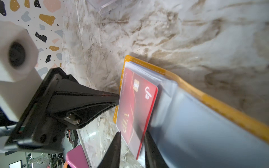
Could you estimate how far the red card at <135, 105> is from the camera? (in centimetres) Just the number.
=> 9.6
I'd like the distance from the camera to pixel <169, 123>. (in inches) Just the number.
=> 3.1
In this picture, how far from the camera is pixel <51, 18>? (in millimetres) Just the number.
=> 428
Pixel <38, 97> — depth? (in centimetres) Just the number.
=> 11.5
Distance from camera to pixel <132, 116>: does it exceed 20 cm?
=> No.
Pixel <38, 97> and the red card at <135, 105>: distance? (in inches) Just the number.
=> 4.7
